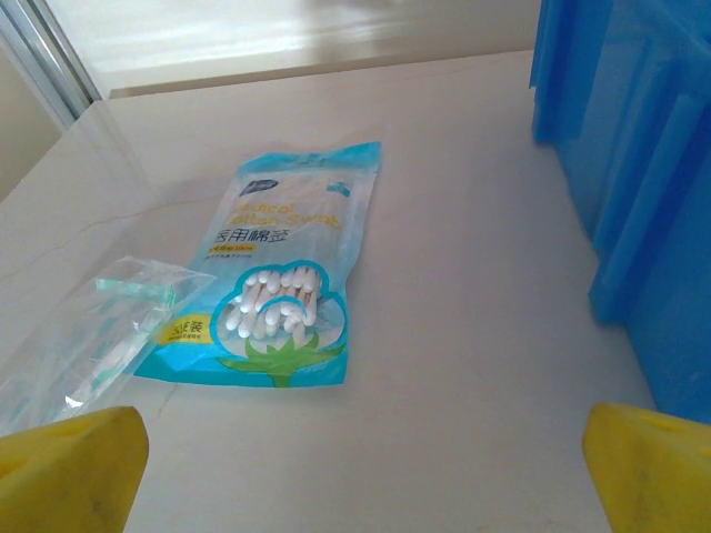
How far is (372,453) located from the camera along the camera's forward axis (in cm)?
15.8

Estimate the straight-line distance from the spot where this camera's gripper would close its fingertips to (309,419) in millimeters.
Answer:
83

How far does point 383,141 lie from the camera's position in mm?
297

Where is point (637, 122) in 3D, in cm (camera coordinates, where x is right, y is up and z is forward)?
(8.4, 4.3, 12.9)

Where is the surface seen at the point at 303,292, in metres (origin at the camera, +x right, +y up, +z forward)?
(-0.023, -0.012, 0.195)

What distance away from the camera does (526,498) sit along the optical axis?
5.58 inches

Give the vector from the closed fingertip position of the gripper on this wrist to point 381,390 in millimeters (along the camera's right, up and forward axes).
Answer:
(9, -15, 81)

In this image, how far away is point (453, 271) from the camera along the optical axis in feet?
0.692

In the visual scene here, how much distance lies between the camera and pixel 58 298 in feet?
0.769

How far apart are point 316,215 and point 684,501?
193 mm

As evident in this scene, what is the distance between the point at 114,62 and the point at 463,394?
443mm

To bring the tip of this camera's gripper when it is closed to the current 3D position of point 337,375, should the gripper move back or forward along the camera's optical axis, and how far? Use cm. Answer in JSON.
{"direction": "forward", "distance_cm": 7.7}

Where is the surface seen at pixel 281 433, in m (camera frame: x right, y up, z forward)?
(-0.029, -0.064, 0.167)

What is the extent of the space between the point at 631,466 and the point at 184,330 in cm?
16.6

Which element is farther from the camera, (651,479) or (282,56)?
(282,56)

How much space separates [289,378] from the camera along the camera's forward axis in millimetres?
172

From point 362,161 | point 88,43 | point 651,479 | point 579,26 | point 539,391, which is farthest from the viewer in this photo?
point 88,43

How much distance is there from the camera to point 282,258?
211mm

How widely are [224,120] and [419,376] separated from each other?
0.270m

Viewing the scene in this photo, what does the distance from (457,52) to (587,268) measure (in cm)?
28.3

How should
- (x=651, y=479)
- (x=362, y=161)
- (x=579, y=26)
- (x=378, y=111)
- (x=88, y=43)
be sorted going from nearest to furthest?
(x=651, y=479) → (x=579, y=26) → (x=362, y=161) → (x=378, y=111) → (x=88, y=43)

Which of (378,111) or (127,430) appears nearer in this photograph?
(127,430)

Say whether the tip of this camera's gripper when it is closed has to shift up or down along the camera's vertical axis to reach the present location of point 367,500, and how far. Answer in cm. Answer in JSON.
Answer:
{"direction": "down", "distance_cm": 4.5}

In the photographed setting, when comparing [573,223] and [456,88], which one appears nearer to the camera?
[573,223]

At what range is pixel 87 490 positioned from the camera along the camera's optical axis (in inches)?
3.02

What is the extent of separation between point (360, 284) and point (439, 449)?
0.279 ft

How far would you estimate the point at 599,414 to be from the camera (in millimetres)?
88
